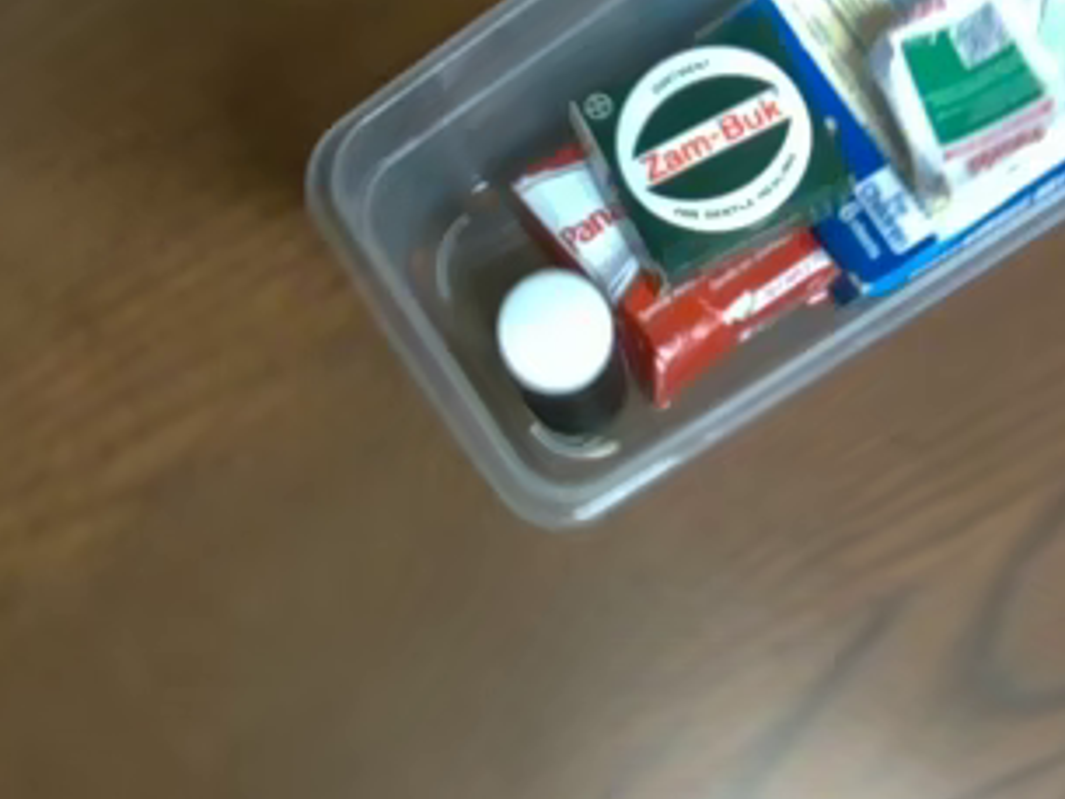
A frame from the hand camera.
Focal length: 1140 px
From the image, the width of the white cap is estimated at 2.9 cm.
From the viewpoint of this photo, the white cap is 29.1 cm away.
